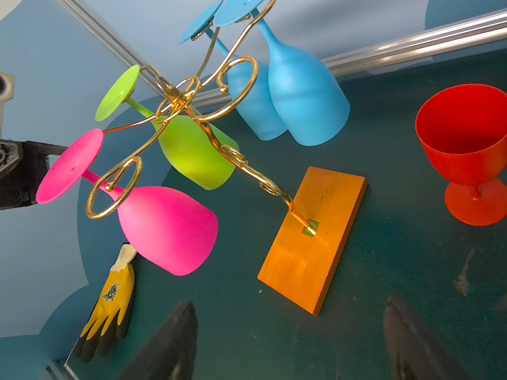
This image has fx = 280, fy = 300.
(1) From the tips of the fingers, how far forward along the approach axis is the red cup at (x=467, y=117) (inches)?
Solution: About 9.4 inches
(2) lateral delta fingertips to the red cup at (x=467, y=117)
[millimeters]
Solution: Right 204 millimeters
